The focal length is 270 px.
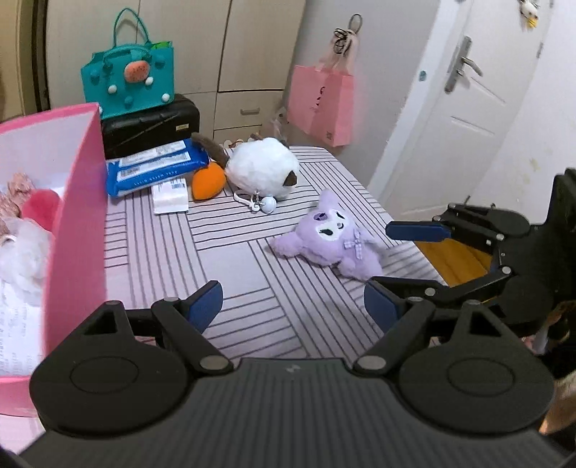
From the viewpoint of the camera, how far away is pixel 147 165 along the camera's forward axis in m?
0.268

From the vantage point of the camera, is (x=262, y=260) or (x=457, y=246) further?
(x=457, y=246)

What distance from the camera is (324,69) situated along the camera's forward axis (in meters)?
0.873

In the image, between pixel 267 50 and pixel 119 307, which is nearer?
pixel 119 307

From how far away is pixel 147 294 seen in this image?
20.1 cm

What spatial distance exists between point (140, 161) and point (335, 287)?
0.260 meters

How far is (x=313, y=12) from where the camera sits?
0.894m

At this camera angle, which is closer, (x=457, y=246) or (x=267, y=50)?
(x=267, y=50)

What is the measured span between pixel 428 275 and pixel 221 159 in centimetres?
28.4

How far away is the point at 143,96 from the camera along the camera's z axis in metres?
0.668

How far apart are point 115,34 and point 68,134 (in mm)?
697

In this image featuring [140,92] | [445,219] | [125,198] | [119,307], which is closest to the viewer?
[119,307]

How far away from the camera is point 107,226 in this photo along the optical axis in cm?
23.7

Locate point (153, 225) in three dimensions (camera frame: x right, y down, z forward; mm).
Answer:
(-143, 3, 256)

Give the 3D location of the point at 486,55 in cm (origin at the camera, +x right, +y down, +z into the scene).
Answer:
(71.5, -60.9, 63.6)

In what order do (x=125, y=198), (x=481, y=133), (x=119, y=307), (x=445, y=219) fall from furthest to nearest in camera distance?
1. (x=481, y=133)
2. (x=125, y=198)
3. (x=445, y=219)
4. (x=119, y=307)

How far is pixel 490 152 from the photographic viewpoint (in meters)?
1.112

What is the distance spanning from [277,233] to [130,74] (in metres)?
0.668

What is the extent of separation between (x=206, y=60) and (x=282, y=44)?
1.140 feet

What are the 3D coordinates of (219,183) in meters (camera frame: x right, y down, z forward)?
(-0.081, -0.045, 0.298)

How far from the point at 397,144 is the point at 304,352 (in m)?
0.776

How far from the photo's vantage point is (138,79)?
0.602m

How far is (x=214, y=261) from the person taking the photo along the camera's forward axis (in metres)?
0.245
